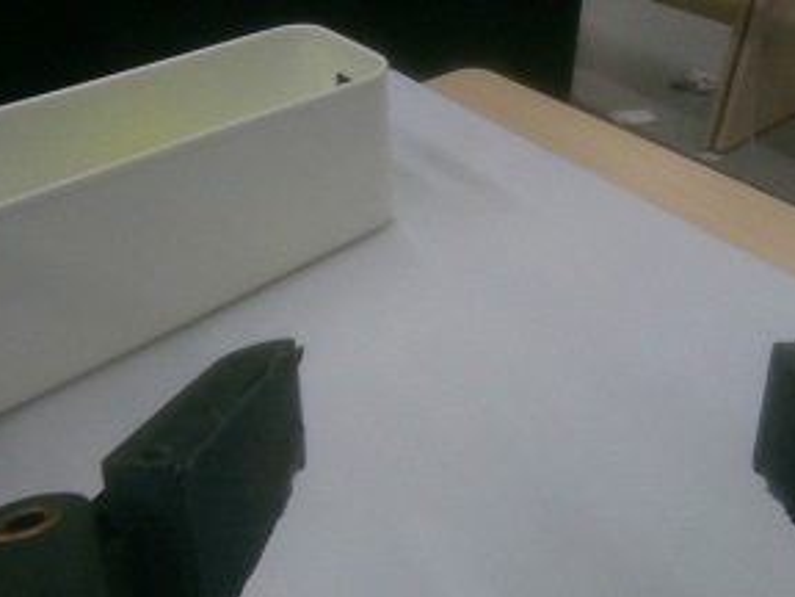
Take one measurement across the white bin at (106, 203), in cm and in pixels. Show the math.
Real size ≈ 13.2 cm
Edges: (90, 83), (160, 334)
Size in pixels = sqrt((160 - 90)^2 + (334 - 83)^2) = 261 px
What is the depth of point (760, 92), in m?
1.633
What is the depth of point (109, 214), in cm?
25.2
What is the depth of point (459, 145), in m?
0.438
